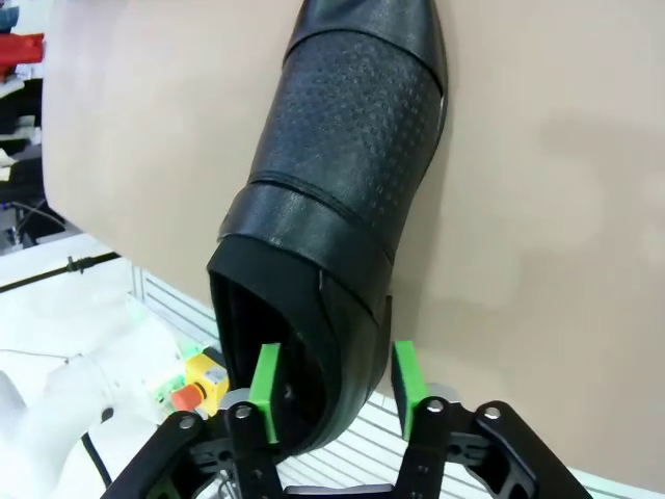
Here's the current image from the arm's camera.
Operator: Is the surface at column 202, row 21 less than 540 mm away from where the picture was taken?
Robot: yes
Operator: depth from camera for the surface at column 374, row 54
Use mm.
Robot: 136 mm or so.
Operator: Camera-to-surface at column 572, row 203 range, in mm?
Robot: 149 mm.
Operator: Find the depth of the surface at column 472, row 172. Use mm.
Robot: Its depth is about 171 mm.
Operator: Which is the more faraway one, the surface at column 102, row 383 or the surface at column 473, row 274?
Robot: The farther one is the surface at column 102, row 383.
